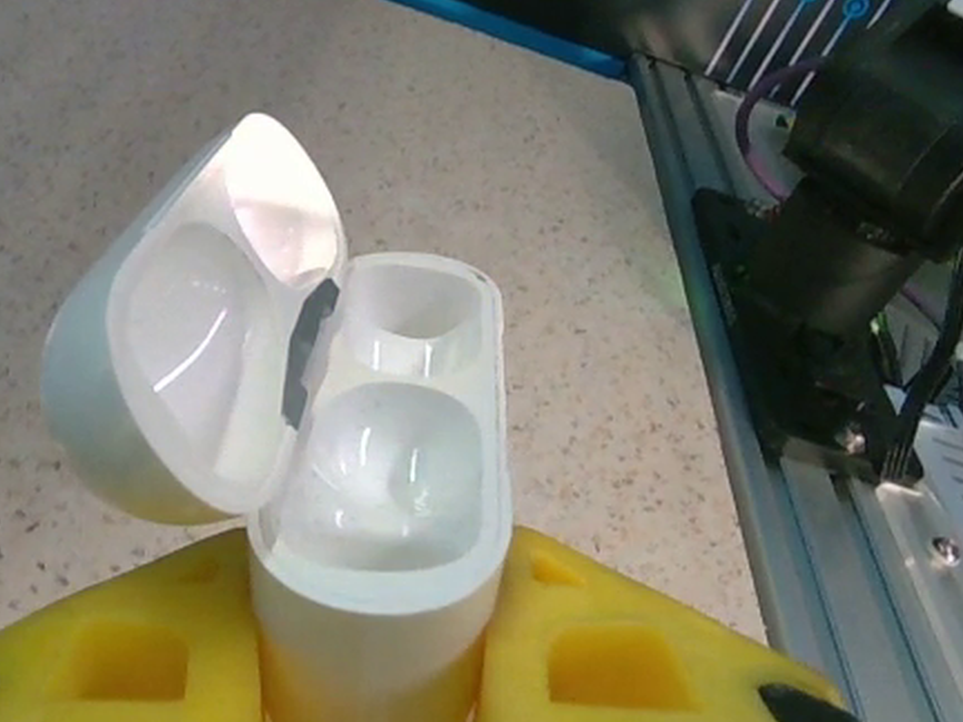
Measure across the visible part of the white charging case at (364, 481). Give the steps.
Physical size: about 4.4 cm
Edge pixels: (151, 204), (482, 633)
Size in pixels = sqrt((482 - 151)^2 + (633 - 204)^2) = 542 px
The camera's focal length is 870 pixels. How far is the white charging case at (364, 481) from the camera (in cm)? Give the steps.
Distance = focal length * physical size / size in pixels = 870 * 4.4 / 542 = 7.1 cm
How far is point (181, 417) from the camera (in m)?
0.06
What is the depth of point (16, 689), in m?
0.06
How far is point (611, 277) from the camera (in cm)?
41.4
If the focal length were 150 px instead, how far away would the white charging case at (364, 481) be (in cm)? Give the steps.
Distance = focal length * physical size / size in pixels = 150 * 4.4 / 542 = 1.2 cm
